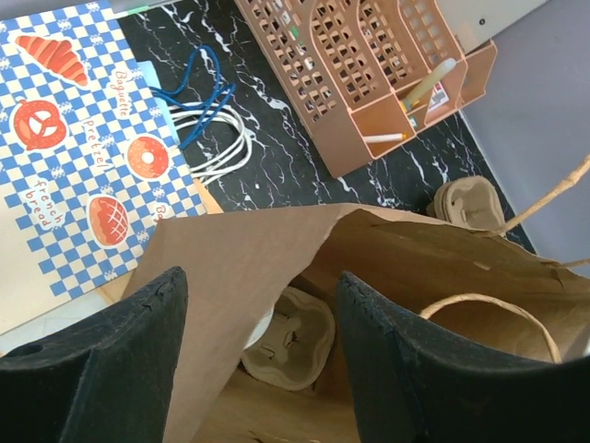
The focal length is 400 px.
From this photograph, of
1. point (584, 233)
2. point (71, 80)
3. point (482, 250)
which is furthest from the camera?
point (584, 233)

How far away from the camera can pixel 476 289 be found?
324 mm

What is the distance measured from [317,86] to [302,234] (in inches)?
14.63

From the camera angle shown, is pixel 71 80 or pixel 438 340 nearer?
pixel 438 340

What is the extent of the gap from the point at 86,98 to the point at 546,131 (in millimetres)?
673

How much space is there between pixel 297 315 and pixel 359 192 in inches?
8.05

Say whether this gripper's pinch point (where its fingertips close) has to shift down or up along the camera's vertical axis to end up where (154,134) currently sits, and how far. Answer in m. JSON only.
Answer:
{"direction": "up", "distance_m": 0.114}

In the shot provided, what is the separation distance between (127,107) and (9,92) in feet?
0.365

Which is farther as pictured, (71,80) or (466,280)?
(71,80)

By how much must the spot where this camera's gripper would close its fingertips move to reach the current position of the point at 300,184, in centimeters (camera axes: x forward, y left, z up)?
(38.7, -1.9, 6.9)

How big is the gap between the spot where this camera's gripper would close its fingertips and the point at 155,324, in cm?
5.4

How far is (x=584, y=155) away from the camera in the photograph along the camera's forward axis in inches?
25.25

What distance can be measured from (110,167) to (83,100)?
0.075m

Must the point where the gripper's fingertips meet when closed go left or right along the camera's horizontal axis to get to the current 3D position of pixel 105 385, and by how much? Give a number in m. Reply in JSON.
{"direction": "left", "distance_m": 0.021}

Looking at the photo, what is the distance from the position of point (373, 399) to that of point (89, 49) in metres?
0.451

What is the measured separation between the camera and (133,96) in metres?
0.418

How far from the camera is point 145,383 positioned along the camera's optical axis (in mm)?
92

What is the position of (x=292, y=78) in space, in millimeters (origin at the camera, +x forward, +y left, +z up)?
(544, 4, 193)

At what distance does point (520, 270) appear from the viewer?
28.1 cm

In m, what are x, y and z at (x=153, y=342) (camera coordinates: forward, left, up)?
(0.098, 0.036, -0.031)

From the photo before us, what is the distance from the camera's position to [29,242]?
356 millimetres

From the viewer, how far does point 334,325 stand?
1.541 ft

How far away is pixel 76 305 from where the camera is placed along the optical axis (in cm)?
37.8

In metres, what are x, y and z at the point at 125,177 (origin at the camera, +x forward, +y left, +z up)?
(0.405, 0.177, 0.046)

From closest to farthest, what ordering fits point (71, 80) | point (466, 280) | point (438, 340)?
point (438, 340), point (466, 280), point (71, 80)

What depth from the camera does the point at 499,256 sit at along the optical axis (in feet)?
0.841

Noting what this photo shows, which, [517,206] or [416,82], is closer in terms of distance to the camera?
[416,82]
